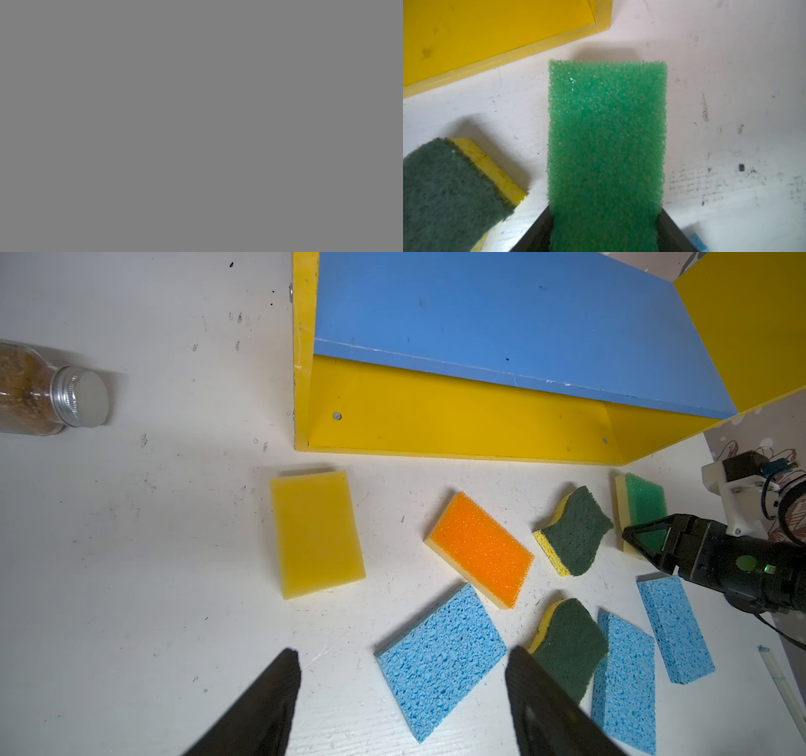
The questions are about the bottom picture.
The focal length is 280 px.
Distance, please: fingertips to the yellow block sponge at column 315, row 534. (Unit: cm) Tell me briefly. The yellow block sponge at column 315, row 534 is 17.5 centimetres away.
